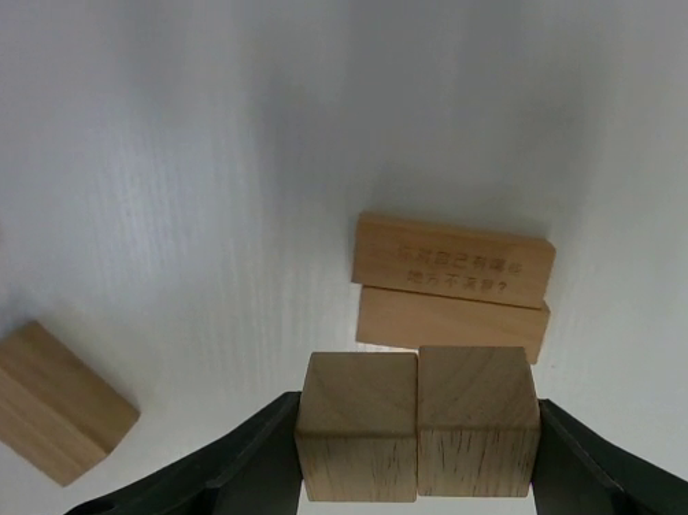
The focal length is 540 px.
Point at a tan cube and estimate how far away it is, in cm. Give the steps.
Location: (476, 393)
Edge pixels: (478, 348), (478, 496)
Size in the image = 496 - 348 = 148 px
Actual size ≈ 4.0 cm
Distance = focal length · actual size / size in the image = 540 · 4.0 / 148 = 14.6 cm
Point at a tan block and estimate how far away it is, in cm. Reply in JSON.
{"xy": [40, 400], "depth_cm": 20.8}
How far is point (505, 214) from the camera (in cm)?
20.8
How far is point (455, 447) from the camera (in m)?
0.13
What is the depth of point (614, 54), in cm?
18.4
